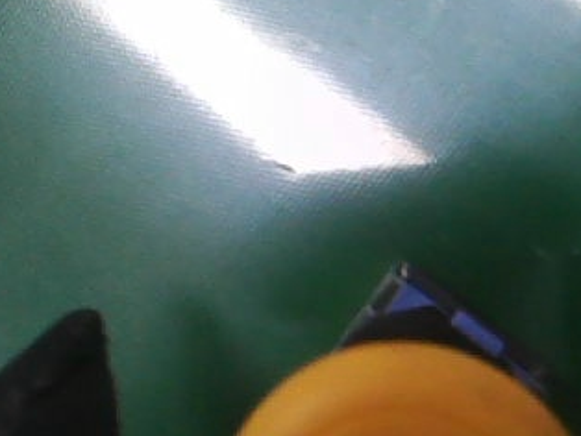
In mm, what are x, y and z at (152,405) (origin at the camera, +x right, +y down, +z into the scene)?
(-23, 32, 164)

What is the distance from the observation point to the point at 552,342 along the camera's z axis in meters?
0.153

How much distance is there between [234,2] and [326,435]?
89 mm

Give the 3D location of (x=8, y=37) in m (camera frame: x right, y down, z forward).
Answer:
(-0.051, -0.033, 0.167)

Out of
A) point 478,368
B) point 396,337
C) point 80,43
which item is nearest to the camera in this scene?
point 478,368

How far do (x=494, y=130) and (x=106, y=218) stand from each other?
0.230 feet

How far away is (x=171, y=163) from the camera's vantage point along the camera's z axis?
16.3cm

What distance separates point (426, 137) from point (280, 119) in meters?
0.026

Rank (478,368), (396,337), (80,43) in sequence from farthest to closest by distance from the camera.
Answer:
(80,43), (396,337), (478,368)

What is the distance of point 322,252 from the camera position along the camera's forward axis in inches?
6.26

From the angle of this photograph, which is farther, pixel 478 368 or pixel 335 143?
pixel 335 143

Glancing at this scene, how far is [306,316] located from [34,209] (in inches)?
2.05

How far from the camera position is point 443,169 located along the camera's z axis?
0.511 ft

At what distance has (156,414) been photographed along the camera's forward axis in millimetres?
163

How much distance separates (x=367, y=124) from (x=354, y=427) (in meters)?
0.072

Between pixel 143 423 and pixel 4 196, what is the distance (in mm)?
47

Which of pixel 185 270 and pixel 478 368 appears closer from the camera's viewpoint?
pixel 478 368

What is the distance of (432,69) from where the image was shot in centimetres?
15.6

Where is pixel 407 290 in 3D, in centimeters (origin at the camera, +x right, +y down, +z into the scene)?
(2.0, 1.2, 15.3)

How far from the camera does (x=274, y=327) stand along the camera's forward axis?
160 mm

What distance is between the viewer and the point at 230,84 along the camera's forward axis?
0.161 m

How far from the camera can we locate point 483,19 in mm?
154

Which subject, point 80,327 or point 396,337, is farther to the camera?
point 396,337
